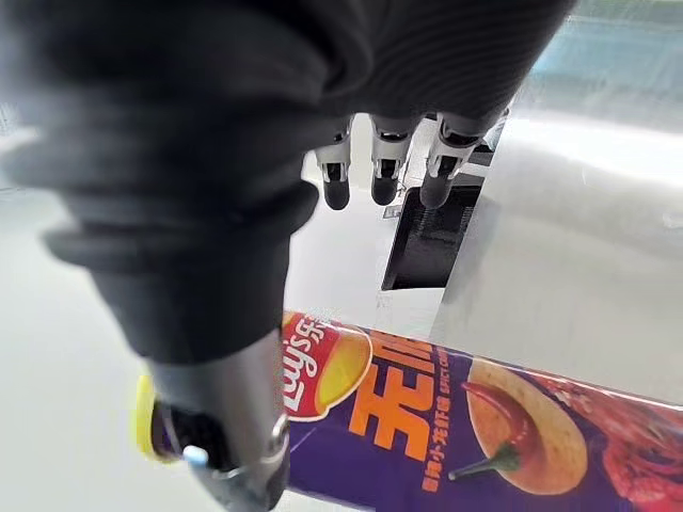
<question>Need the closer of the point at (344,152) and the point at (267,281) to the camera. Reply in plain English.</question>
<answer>the point at (267,281)</answer>
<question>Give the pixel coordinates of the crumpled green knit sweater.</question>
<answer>I don't see any crumpled green knit sweater in this image.</answer>
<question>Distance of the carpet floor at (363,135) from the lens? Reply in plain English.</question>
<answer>The camera can't see the carpet floor from here.</answer>
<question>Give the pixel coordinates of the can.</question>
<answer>(480,426)</answer>
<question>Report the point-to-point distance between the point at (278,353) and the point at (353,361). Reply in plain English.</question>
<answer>Straight line: 4.3 centimetres.</answer>
